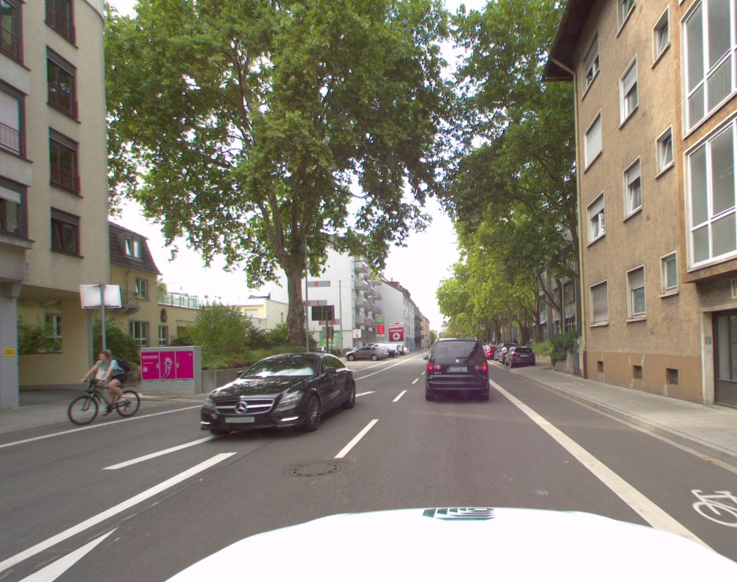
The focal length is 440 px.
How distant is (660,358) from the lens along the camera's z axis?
9.66 metres

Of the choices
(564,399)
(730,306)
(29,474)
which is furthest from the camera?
(564,399)

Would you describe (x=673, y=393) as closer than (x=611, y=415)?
No

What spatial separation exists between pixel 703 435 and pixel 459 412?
487 cm

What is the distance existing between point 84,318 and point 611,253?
19.9 m

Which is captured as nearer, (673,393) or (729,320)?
(729,320)

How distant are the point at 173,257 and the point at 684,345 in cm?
2501

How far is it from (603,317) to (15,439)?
15657mm

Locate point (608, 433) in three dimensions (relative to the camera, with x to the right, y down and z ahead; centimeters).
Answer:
(389, 226, 627)

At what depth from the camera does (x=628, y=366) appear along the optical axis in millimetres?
11614

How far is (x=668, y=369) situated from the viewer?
370 inches

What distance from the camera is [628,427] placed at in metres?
6.70

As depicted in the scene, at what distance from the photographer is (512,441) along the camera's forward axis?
6.10 m

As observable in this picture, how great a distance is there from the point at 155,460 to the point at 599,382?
41.7 feet

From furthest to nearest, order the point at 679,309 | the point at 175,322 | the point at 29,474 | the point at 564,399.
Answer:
the point at 175,322 > the point at 564,399 > the point at 679,309 > the point at 29,474

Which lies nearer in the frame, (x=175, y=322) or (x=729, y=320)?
(x=729, y=320)

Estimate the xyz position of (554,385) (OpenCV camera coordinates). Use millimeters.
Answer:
(6537, 3211, 14059)

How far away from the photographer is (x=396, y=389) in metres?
15.1

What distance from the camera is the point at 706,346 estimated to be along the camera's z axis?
7.79 metres

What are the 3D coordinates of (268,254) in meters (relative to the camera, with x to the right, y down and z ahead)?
(-7.94, -2.90, 39.95)

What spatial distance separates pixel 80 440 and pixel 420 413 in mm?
6409

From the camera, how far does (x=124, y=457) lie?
692 cm

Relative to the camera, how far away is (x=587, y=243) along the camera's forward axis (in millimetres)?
15346
